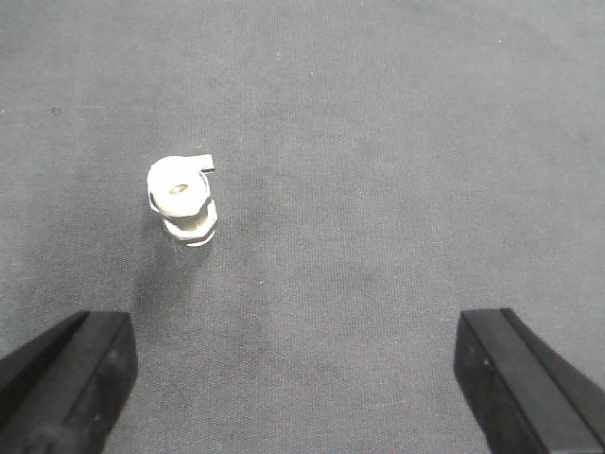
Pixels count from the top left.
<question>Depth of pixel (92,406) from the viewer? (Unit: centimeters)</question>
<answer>Approx. 8.6 cm.</answer>
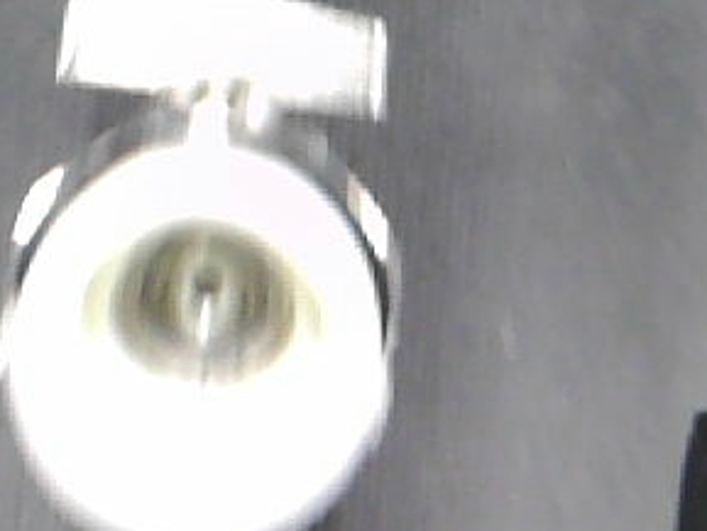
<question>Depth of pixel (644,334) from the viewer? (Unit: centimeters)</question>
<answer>Approx. 25.2 cm.</answer>
